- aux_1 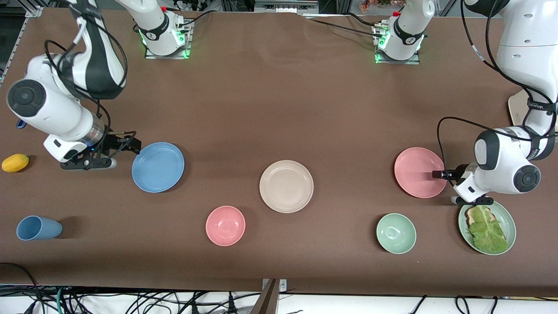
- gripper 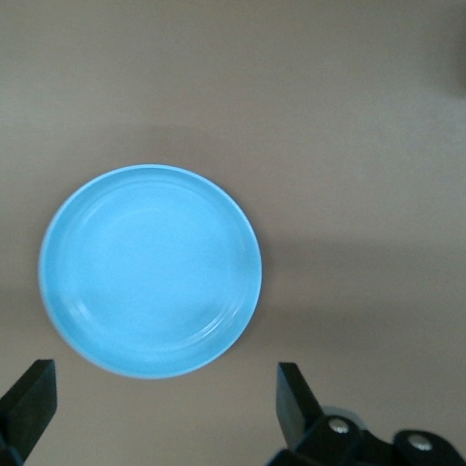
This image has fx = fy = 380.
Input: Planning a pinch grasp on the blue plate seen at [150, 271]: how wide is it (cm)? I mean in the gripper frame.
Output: Somewhere near 19.9 centimeters.
